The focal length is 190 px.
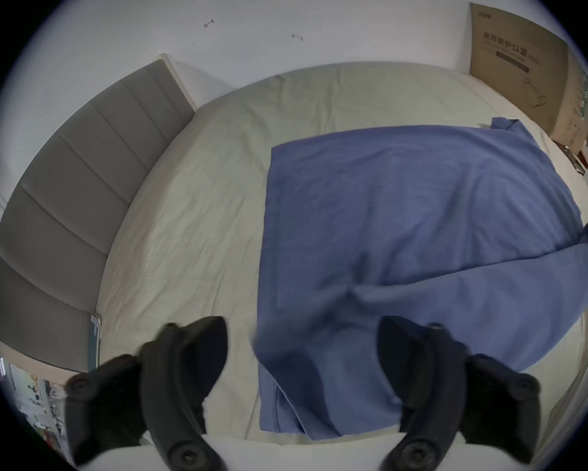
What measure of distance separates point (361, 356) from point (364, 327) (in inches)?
0.98

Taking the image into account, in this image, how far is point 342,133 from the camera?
272 millimetres

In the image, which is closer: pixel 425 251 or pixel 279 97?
pixel 425 251

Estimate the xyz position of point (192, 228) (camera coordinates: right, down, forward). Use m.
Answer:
(-0.153, -0.011, 0.257)

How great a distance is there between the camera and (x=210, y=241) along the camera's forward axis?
0.233 m

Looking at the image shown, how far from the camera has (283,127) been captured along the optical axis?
1.079 ft

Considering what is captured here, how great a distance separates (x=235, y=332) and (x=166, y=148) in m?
0.696

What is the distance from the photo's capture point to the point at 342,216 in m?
0.197

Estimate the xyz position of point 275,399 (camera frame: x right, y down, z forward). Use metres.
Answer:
(-0.018, 0.142, 0.122)

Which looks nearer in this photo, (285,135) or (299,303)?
(299,303)

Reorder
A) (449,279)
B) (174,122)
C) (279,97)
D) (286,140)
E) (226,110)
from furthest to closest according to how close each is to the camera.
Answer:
1. (174,122)
2. (226,110)
3. (279,97)
4. (286,140)
5. (449,279)

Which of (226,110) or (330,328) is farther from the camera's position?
(226,110)

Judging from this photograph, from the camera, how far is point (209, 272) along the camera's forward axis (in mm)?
208

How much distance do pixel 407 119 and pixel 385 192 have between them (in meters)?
0.203

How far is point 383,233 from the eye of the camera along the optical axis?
0.573 feet

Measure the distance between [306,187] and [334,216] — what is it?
57 mm

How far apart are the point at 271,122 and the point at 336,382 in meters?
0.443

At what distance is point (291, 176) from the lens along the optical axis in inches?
9.80

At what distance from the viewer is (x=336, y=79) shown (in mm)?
441

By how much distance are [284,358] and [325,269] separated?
3.54 inches

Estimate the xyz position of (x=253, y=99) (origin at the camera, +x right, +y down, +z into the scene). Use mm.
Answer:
(-137, -443, 500)

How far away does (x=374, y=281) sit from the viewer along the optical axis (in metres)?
0.154

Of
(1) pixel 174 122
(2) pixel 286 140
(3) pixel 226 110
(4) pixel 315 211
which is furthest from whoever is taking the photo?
(1) pixel 174 122
